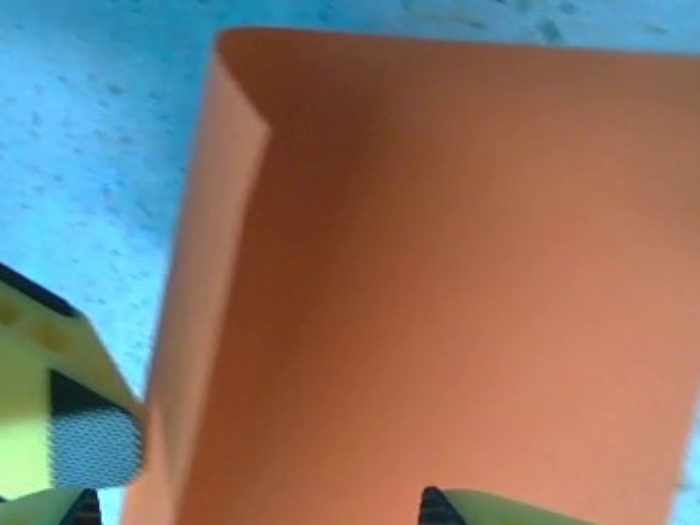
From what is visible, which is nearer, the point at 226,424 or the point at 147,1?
the point at 226,424

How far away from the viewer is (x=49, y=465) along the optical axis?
0.16 meters

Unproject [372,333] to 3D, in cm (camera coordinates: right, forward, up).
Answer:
(0.5, 18.4, -1.6)

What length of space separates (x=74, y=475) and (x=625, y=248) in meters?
0.11

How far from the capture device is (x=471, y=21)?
16.0cm

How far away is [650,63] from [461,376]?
2.74 inches

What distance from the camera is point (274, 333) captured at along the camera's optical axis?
0.20 metres

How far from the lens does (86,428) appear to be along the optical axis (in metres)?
0.15

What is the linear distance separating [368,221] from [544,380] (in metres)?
0.05

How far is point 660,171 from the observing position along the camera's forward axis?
13.7 centimetres

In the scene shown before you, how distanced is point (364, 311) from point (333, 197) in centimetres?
2.7

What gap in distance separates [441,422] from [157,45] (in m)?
0.14

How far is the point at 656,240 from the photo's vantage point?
0.455 feet

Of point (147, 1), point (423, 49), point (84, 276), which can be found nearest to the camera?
point (423, 49)

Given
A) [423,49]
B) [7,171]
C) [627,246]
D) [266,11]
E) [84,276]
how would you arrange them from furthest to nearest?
1. [7,171]
2. [84,276]
3. [266,11]
4. [423,49]
5. [627,246]

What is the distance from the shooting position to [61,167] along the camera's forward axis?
0.29 metres

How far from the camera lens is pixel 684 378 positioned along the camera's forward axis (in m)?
0.14

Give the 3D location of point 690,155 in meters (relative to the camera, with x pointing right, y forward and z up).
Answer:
(0.054, 0.134, 0.017)

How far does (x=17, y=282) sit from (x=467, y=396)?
0.10 m

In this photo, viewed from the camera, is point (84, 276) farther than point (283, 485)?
Yes

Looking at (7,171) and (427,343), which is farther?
(7,171)

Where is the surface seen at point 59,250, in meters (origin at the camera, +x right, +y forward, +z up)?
(-0.112, 0.295, 0.004)

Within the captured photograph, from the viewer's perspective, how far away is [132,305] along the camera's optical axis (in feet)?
0.85
